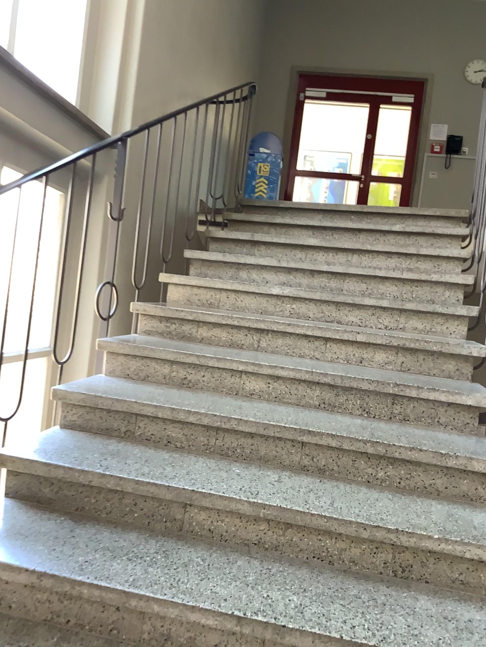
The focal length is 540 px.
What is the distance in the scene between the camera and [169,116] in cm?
291

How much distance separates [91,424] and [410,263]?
6.47ft

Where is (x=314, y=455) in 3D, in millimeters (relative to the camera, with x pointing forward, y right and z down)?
(1849, 246, 475)

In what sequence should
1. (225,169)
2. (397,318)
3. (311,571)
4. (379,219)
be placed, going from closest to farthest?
(311,571) < (397,318) < (379,219) < (225,169)

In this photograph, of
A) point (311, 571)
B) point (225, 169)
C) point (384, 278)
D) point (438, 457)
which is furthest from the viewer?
point (225, 169)

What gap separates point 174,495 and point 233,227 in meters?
2.39

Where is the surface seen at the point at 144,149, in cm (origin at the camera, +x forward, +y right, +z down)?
(324, -59, -101)

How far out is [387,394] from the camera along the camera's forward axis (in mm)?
2094

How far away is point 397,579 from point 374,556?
0.27 ft

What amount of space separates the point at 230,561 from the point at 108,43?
2.71 m

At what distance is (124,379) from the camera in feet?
7.70

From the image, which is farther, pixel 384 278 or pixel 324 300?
pixel 384 278

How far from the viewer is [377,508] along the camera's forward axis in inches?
63.3

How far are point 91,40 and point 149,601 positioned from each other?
275cm

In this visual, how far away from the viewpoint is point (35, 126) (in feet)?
7.27

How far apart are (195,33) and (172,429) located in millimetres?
3309

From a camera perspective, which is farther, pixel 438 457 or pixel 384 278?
pixel 384 278

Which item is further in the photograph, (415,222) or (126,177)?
(415,222)

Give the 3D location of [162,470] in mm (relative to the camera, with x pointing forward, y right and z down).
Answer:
(1742, -259, 497)

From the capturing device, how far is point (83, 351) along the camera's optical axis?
7.93 ft

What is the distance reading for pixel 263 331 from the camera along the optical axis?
8.47ft

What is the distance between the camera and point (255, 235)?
11.7 feet

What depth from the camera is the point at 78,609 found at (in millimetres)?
1396
